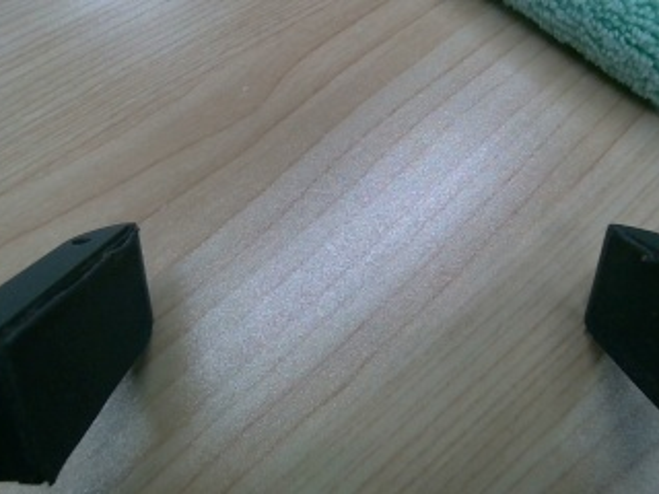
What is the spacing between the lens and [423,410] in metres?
0.090

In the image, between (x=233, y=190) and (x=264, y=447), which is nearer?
(x=264, y=447)

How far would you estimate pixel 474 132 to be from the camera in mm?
116

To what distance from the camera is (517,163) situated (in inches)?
4.43

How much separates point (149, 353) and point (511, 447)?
77 mm

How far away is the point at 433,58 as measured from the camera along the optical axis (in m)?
0.126

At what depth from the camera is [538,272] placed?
101 millimetres

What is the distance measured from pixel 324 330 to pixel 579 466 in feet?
0.188

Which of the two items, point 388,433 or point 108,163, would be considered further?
point 108,163

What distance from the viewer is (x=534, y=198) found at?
109 mm

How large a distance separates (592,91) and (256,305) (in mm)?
107

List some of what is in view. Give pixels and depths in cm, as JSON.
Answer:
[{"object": "cloth", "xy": [655, 40], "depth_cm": 10.8}]

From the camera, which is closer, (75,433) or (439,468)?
(75,433)

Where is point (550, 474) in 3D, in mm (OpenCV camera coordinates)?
(43, 44, 86)

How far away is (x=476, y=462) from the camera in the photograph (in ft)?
0.285

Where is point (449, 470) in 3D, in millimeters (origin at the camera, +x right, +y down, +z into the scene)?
(24, 44, 86)

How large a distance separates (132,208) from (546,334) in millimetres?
100

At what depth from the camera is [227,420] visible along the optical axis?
0.090 meters
